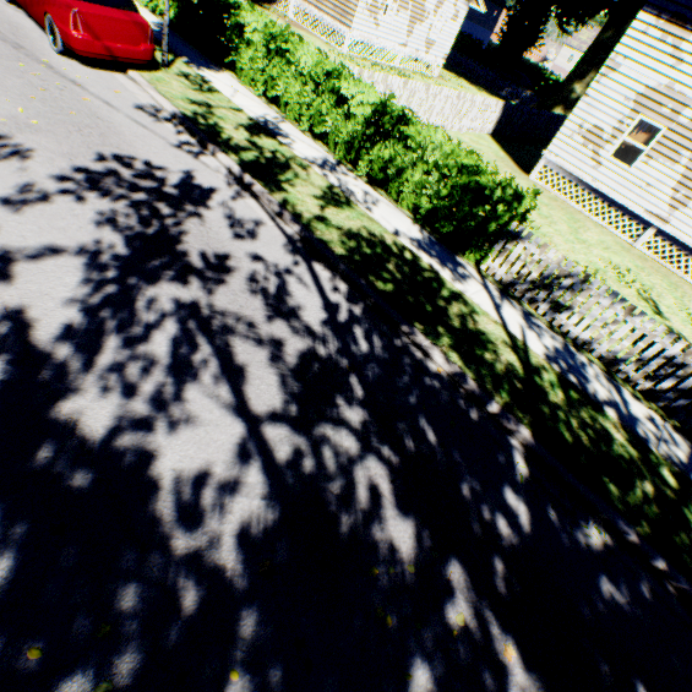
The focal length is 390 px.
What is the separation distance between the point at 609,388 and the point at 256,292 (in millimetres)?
6499

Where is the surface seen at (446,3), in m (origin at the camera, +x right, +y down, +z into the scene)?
(6.31, -21.51, 23.92)

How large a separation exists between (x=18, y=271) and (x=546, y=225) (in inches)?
543

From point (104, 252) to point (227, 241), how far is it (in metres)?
1.74

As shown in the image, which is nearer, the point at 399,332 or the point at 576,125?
the point at 399,332

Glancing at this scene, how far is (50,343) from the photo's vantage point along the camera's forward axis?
4.12 meters

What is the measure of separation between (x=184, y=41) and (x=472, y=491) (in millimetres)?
15458

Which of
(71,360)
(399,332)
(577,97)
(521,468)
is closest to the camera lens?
(71,360)

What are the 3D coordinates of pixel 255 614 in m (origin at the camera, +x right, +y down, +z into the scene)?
(-0.72, 2.13, 3.18)

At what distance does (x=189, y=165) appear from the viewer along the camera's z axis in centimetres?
754

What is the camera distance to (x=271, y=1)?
81.8ft

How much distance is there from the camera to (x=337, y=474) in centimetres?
424

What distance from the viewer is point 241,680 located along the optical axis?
2.90m

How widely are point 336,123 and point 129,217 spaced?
241 inches

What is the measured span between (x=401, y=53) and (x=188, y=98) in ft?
68.5

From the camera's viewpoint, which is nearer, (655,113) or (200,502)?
(200,502)

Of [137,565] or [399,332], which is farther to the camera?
[399,332]

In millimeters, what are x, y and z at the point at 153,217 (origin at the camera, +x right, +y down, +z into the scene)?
(-2977, -2002, 6100)

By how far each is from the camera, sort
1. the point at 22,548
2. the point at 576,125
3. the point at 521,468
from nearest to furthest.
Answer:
the point at 22,548 → the point at 521,468 → the point at 576,125

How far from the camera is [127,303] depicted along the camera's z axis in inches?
189

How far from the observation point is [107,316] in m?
4.58

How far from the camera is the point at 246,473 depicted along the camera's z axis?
391 cm

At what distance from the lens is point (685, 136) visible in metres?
12.9
